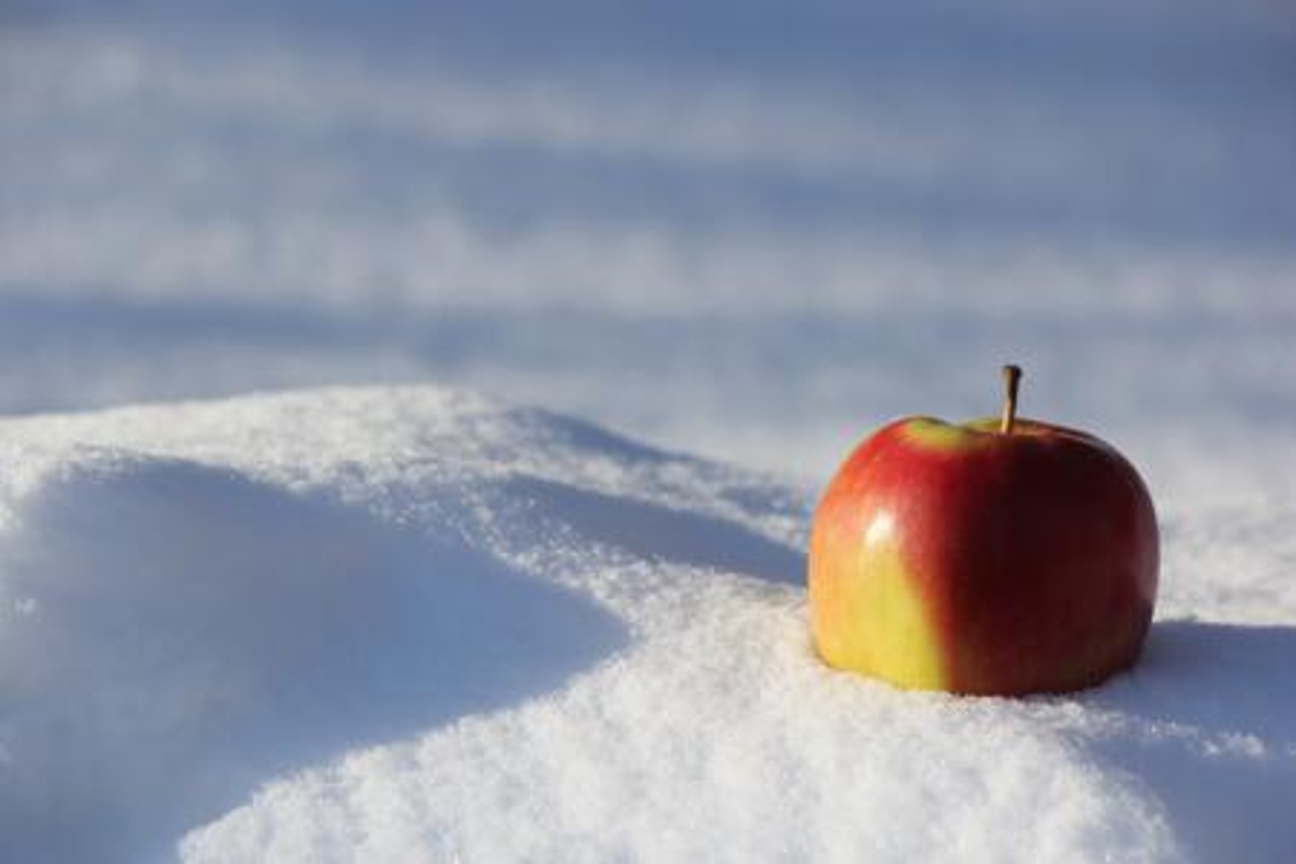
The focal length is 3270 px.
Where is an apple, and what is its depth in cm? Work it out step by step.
Location: (983, 557)
Edges: (810, 560), (1156, 554)
Span in pixels = √((1156 - 810)² + (560 - 554)²) = 346 px
True span ≈ 7.5 cm
Distance from the camera = focal length × true span / span in pixels = 3270 × 7.5 / 346 = 70.9 cm
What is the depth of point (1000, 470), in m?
0.707
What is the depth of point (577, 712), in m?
0.712
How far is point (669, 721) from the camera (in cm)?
70.6
